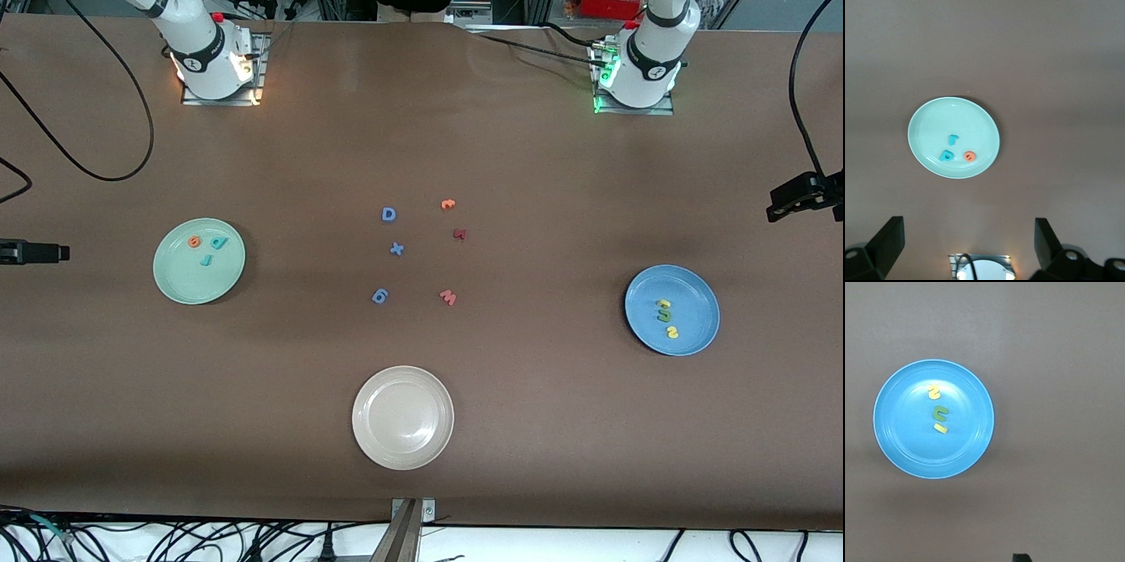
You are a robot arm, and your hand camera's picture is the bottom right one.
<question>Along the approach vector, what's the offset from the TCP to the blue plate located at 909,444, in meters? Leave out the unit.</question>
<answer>0.391</answer>
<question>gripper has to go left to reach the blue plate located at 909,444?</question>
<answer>yes</answer>
